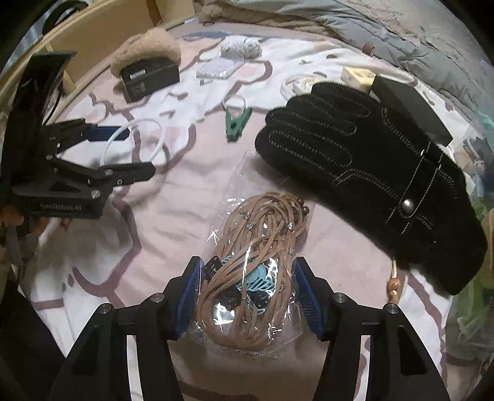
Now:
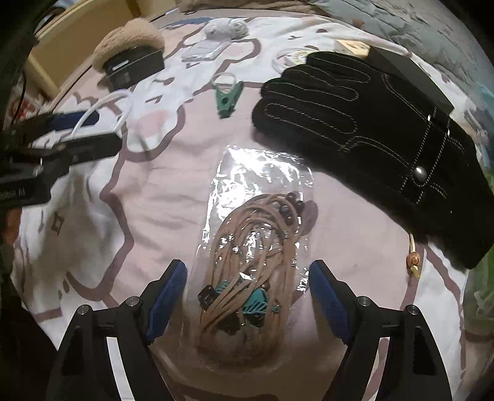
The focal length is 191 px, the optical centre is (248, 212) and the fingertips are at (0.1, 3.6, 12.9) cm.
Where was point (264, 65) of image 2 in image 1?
[273, 90]
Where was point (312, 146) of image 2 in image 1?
[310, 176]
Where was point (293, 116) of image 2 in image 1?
[294, 145]
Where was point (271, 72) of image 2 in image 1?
[279, 98]
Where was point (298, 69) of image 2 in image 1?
[303, 99]
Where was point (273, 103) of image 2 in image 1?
[277, 131]
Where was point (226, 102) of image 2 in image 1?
[234, 127]
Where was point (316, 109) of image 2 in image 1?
[316, 140]
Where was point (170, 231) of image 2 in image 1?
[175, 242]
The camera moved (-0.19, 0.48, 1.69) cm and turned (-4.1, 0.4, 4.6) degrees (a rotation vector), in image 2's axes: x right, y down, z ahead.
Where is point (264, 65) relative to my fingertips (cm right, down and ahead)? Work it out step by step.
Same point in image 1: (273, 90)
Lens distortion: too large to triangulate
Depth by eye: about 19.5 cm
Right of the camera: about 2.0 cm
Down from the camera: about -19.2 cm
Offset = (right, down, depth) - fingertips = (2.0, -19.2, 19.5) - (0.1, 3.6, 12.9) = (1.9, -22.8, 6.6) cm
Would the fingertips close on that exact spot? no
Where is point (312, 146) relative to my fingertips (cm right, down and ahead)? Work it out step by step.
Same point in image 1: (310, 176)
Lens distortion: too large to triangulate
Depth by eye: about 12.7 cm
Right of the camera: about 4.6 cm
Down from the camera: about -4.8 cm
Offset = (right, down, depth) - fingertips = (4.6, -4.8, 12.7) - (0.1, 3.6, 12.9) = (4.5, -8.4, -0.2) cm
Would the fingertips close on that exact spot? no
